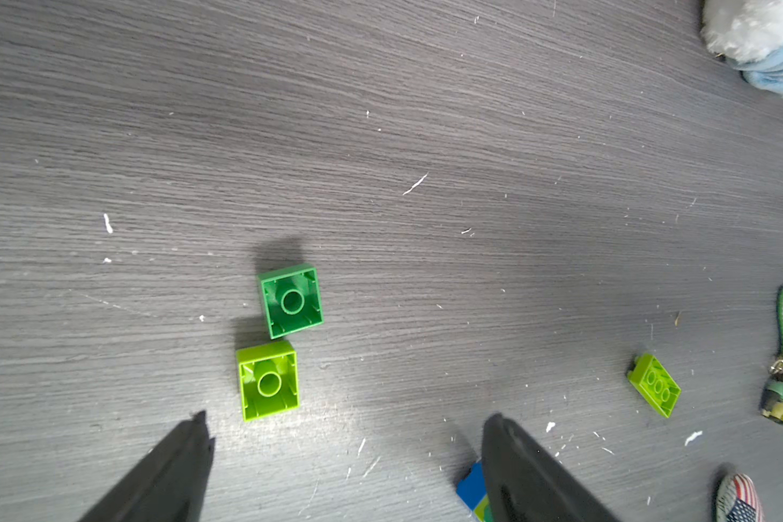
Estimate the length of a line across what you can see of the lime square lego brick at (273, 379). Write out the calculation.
Physical size: about 3.3 cm
Opposite edges: (239, 383), (297, 377)
Apparent size = sqrt((297 - 239)^2 + (383 - 377)^2) = 58 px
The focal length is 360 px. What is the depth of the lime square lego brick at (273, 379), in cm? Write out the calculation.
Distance = focal length * physical size / apparent size = 360 * 3.3 / 58 = 20.5 cm
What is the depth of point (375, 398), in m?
0.250
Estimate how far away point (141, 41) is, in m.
0.187
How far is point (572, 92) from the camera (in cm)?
30.3
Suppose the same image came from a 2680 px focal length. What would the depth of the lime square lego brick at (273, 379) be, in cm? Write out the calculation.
Distance = focal length * physical size / apparent size = 2680 * 3.3 / 58 = 152.5 cm
